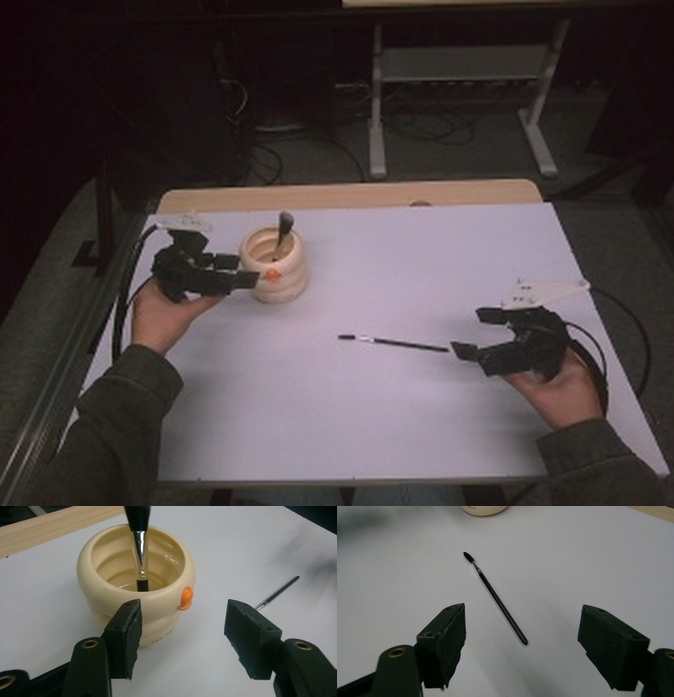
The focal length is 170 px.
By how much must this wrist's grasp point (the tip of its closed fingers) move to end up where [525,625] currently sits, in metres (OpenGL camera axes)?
(0.013, -0.020, -0.078)

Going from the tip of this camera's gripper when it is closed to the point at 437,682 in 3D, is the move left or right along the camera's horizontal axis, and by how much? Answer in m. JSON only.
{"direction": "left", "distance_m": 0.037}

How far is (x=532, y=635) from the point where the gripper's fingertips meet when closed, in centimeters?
7.9

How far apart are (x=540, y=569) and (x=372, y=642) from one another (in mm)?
220

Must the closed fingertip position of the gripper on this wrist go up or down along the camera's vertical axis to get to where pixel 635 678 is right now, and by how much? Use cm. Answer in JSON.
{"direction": "down", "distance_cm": 2.5}

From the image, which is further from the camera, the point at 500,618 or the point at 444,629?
the point at 500,618

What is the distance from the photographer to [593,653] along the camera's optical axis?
0.289ft

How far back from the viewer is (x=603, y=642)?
0.08m

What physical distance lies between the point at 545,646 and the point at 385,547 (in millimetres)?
307

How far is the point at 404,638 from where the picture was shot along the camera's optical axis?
193 mm

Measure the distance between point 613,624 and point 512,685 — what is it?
112mm

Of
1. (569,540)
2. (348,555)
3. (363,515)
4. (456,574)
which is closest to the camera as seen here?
(456,574)

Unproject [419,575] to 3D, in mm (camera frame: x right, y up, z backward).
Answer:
(-124, 37, -249)

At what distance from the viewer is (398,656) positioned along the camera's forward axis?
0.06 meters

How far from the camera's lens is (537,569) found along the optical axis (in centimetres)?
23.6

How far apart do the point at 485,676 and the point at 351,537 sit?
0.36m

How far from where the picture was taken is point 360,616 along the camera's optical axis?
21.6 cm

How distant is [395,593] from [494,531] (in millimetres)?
181

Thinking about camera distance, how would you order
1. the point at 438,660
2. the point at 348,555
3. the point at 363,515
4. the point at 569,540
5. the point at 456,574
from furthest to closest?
the point at 363,515, the point at 348,555, the point at 569,540, the point at 456,574, the point at 438,660

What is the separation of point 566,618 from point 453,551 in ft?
0.65

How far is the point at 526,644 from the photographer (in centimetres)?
17.7

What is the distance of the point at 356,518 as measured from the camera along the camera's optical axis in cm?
35.9

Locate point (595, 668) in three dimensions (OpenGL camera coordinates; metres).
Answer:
(0.084, -0.062, -0.159)

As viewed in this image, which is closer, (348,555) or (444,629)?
(444,629)

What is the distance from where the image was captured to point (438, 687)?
7.2cm

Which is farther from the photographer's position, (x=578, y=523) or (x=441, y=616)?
(x=578, y=523)

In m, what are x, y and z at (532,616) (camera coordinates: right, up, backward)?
(0.031, -0.018, -0.196)
